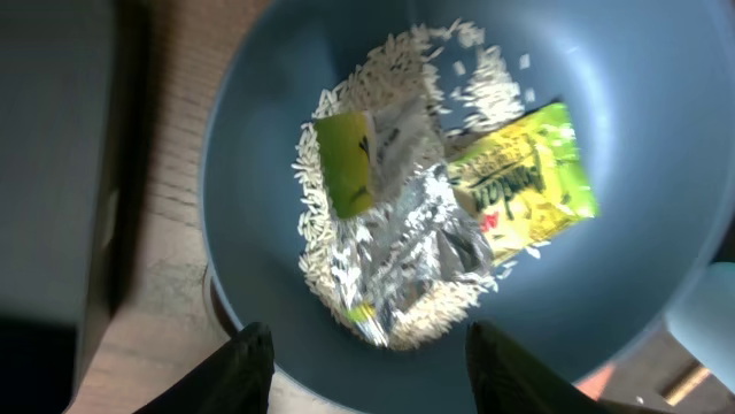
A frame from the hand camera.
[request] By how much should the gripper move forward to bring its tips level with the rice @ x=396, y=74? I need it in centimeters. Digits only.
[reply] 9.2
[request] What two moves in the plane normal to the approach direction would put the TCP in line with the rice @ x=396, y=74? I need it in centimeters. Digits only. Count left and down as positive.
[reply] [-1.2, -5.4]
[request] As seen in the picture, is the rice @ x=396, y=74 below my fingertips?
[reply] no
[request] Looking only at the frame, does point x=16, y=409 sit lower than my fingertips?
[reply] yes
